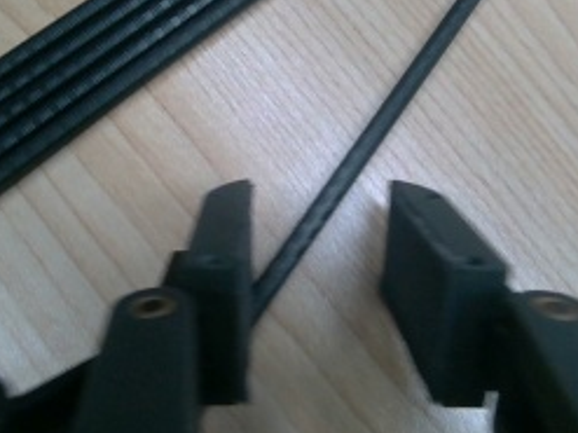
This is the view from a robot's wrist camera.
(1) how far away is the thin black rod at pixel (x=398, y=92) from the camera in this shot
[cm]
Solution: About 11.9 cm.
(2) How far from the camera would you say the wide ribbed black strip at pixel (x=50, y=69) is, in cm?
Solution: 11.6 cm, roughly.
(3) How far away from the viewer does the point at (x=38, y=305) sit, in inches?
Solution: 4.3 in, roughly.
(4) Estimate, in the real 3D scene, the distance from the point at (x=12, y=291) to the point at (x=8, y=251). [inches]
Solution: I'd say 0.3 in.
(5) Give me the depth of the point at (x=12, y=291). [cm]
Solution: Close to 10.9 cm.
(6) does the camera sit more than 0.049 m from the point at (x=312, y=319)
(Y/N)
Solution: Y
